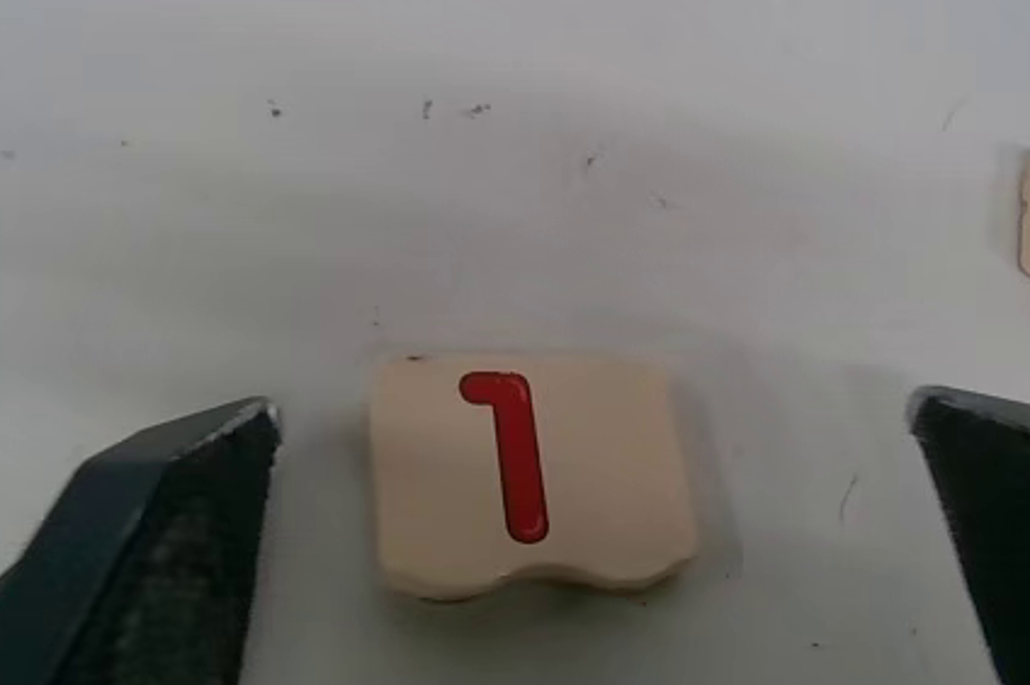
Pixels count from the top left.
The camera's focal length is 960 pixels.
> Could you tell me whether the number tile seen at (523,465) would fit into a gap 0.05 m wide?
yes
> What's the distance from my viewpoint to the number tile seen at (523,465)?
Depth: 0.113 m.
